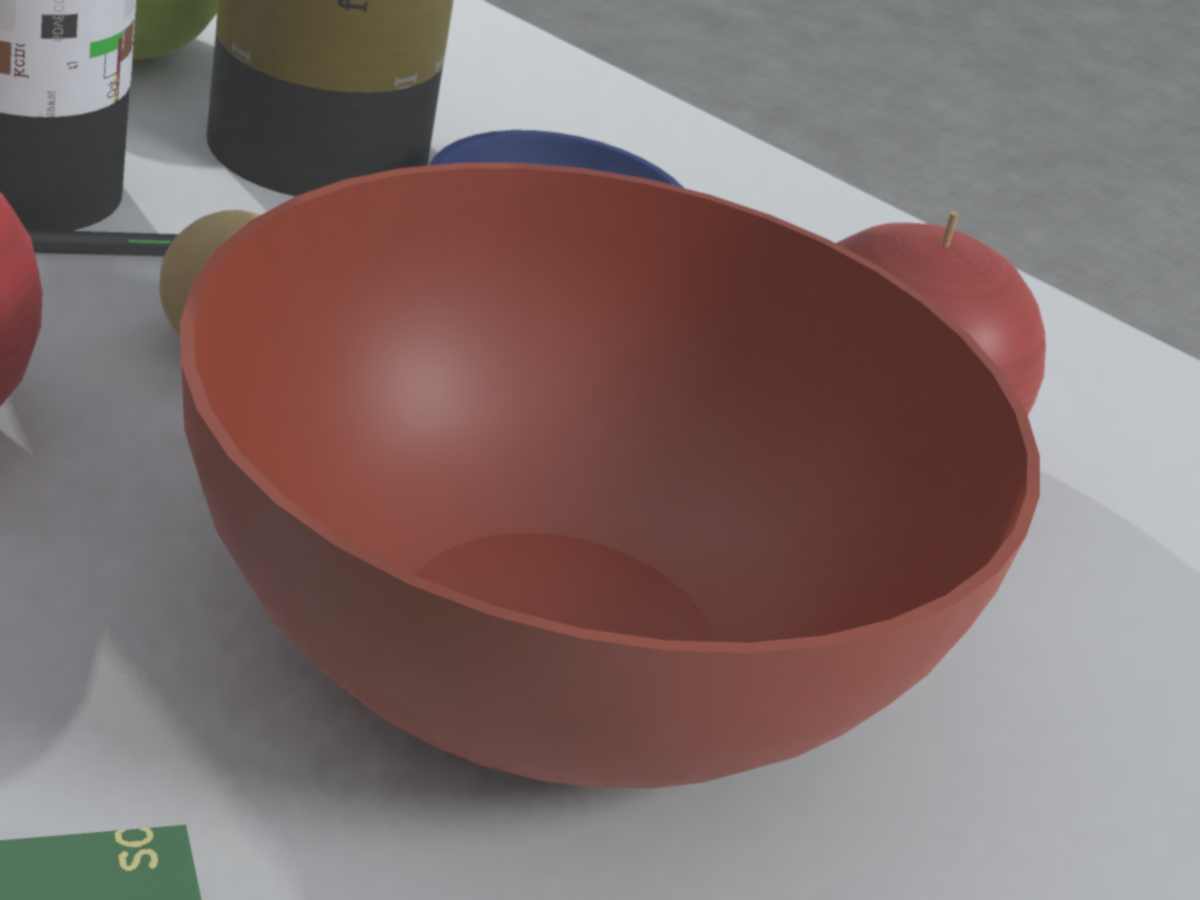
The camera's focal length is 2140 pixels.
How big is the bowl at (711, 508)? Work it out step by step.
Actual size ~ 18.0 cm
Endpoints: (182, 376), (1002, 581)
Apparent size = sqrt((1002 - 182)**2 + (581 - 376)**2) = 845 px
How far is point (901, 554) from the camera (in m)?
0.535
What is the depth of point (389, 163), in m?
0.706
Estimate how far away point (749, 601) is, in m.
0.554
